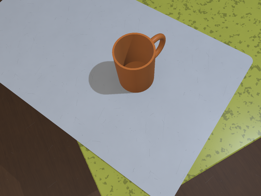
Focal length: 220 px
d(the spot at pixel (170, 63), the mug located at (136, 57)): 6.6 cm
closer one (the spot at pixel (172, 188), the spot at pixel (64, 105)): the spot at pixel (172, 188)
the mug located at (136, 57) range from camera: 40.8 cm
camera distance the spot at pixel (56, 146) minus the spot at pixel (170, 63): 72.0 cm
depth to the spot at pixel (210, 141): 36.5 cm
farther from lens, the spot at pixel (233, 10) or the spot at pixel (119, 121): the spot at pixel (233, 10)
